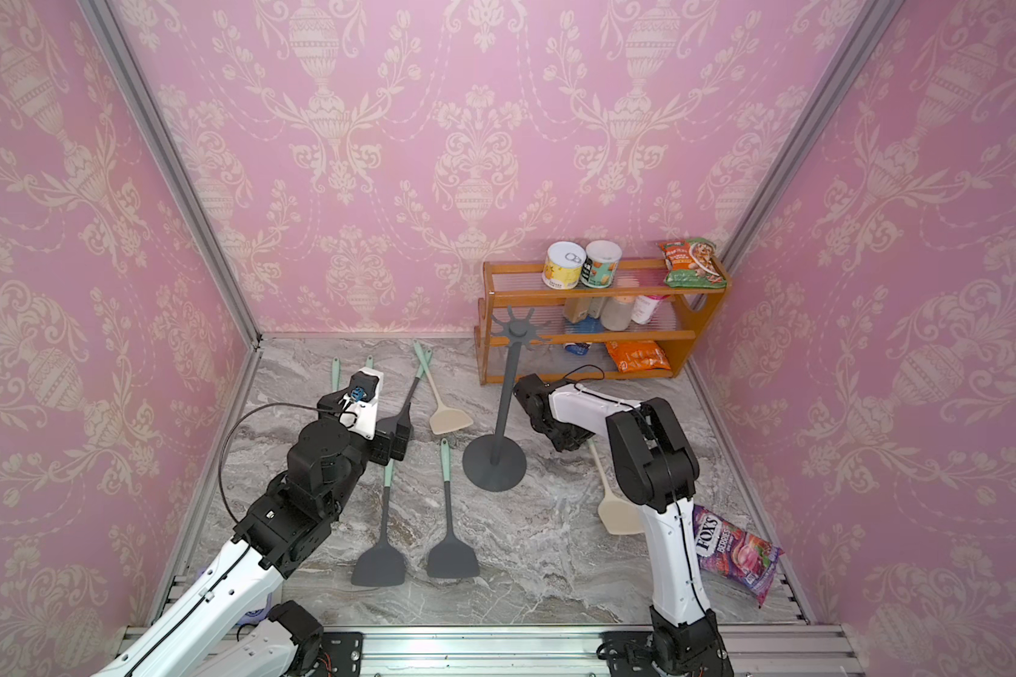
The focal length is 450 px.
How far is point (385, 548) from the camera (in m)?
0.869
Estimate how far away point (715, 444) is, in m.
1.020
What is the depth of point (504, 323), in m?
0.692
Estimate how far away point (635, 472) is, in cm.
59.5
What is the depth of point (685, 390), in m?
1.116
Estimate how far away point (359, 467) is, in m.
0.590
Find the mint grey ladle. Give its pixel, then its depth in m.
(382, 564), 0.855 m
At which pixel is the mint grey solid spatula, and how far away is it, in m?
(454, 557), 0.835 m
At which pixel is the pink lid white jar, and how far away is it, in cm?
(617, 313), 101.0 cm
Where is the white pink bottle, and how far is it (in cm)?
(645, 305), 98.5 cm
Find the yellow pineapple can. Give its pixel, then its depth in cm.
(562, 270), 87.7 cm
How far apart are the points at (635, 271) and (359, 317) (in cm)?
69.1
